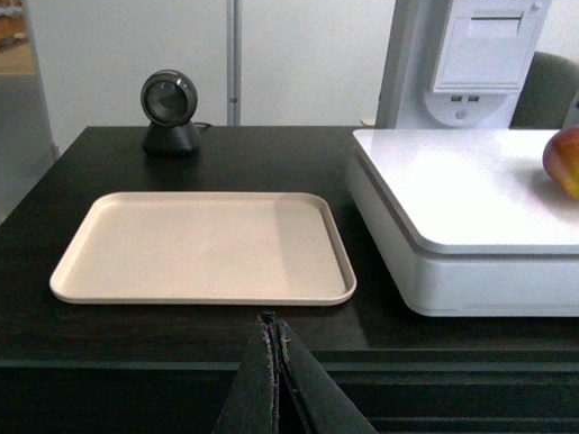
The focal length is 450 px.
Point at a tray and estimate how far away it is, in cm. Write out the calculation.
Pixel: (145, 246)
Edge pixels: (69, 246), (344, 249)
Apparent span = √((344 - 69)² + (249 - 246)²) = 275 px
True span ≈ 30.1 cm
Depth = focal length · true span / apparent span = 450 · 30.1 / 275 = 49.3 cm
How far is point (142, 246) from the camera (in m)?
0.516
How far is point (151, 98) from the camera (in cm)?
72.4
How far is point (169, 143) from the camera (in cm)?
74.3
